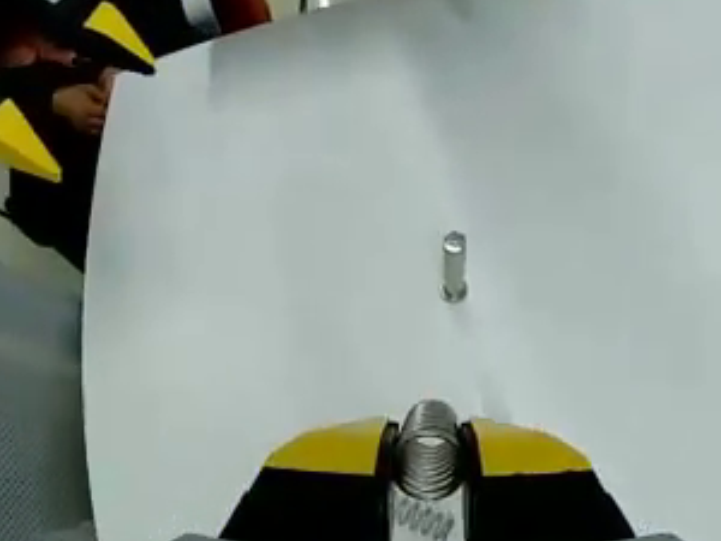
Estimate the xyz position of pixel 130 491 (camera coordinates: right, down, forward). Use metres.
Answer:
(-0.138, 0.134, 0.262)

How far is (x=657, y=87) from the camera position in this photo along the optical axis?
33.9 cm

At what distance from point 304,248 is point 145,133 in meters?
0.193

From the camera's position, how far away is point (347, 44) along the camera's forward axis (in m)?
0.407

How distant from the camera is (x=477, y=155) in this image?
0.333 metres

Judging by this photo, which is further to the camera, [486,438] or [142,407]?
[142,407]

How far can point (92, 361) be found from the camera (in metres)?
0.304

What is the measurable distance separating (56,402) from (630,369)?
360 mm

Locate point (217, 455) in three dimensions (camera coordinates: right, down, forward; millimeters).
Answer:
(-82, 105, 267)

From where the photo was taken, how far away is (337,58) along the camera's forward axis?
39.9 cm

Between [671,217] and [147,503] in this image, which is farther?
[671,217]

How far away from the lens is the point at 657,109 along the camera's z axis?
32.9 centimetres

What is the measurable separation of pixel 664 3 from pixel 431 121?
0.966ft

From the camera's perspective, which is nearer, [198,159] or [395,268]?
[395,268]

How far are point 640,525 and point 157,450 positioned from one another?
26.8cm

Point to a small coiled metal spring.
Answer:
[428,441]

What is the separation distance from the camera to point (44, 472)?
0.269 meters

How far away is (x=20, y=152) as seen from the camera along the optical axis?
185 millimetres
